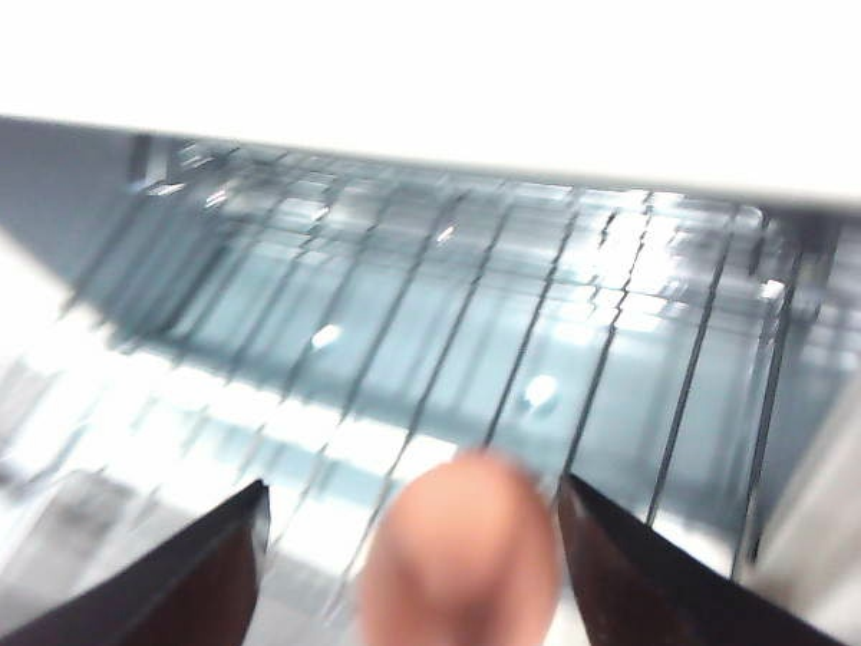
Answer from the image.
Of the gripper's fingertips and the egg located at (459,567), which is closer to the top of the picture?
The gripper's fingertips
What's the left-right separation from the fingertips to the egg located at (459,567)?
Right: 0.8cm
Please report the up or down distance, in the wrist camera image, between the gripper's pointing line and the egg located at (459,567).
Down: 1.5cm
